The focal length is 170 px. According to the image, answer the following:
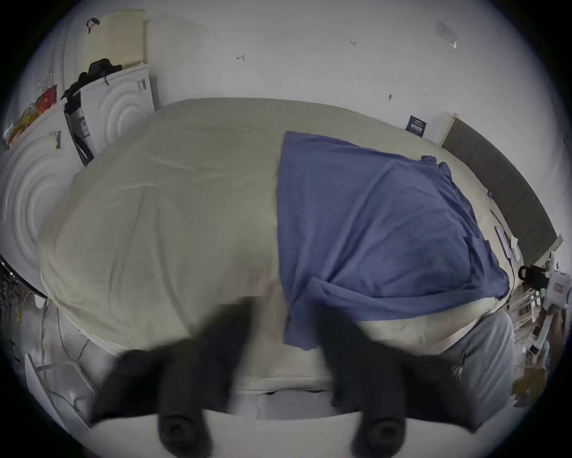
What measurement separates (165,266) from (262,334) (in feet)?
0.469

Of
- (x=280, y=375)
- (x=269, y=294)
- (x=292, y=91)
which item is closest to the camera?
(x=280, y=375)

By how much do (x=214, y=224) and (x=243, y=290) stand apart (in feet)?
0.337

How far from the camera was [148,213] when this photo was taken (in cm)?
22.0

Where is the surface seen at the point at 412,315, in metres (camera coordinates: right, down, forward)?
(0.163, 0.111, 0.162)

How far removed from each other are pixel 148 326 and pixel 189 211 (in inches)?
6.68

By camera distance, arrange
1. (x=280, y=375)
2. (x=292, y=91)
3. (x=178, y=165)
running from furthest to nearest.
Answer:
(x=292, y=91) > (x=178, y=165) > (x=280, y=375)

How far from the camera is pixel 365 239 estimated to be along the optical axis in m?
0.224

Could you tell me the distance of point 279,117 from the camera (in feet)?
1.721

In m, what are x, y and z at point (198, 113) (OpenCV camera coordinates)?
(-0.356, -0.469, 0.535)

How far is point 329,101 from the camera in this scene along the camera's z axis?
34.35 inches

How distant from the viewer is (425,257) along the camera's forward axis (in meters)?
0.214

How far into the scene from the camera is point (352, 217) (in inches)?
9.95

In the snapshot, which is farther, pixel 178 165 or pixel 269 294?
pixel 178 165

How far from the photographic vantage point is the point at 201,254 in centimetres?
19.6

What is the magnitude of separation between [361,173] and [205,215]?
319mm

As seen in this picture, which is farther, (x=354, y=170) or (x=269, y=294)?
(x=354, y=170)

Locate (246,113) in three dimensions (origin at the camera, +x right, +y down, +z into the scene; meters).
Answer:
(-0.146, -0.430, 0.536)

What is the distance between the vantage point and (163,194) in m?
0.247

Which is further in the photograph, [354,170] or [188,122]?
[188,122]

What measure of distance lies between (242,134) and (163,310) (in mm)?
426

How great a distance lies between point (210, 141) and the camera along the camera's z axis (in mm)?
369

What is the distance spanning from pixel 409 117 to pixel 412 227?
1.220 metres
